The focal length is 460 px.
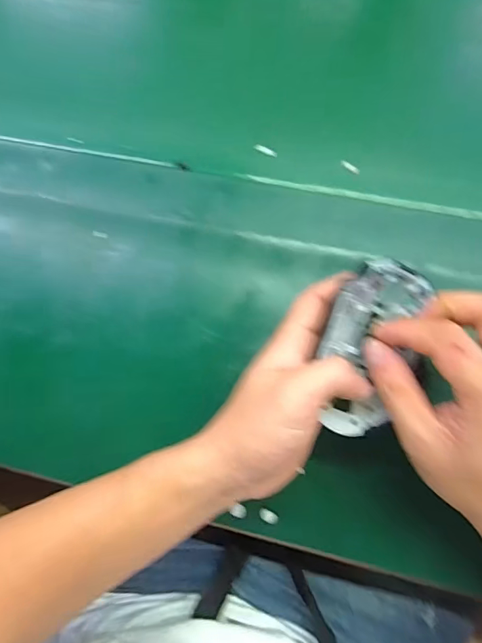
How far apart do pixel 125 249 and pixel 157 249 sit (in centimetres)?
3.2

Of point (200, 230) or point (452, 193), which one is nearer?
point (200, 230)

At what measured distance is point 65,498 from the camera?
31.6cm

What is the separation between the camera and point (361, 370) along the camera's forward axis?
0.32 metres

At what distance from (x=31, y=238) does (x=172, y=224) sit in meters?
0.14

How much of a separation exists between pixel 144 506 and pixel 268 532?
134 millimetres

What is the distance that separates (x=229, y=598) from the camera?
0.42 m

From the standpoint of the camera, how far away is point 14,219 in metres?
0.45

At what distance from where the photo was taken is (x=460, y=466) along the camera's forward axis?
0.27 meters

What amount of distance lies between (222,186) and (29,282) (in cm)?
20.5

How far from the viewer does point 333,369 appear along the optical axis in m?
0.28

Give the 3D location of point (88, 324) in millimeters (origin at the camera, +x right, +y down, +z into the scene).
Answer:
(-145, 2, 442)

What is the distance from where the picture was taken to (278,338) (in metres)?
0.31

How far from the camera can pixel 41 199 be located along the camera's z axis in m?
0.45

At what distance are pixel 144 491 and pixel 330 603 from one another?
27.0cm

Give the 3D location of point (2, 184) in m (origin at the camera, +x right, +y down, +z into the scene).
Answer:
(-0.234, -0.136, 0.454)

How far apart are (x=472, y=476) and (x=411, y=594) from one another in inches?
10.15

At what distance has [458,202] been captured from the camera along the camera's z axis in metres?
0.69

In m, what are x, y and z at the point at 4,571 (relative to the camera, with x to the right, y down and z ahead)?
(-0.150, 0.158, 0.303)
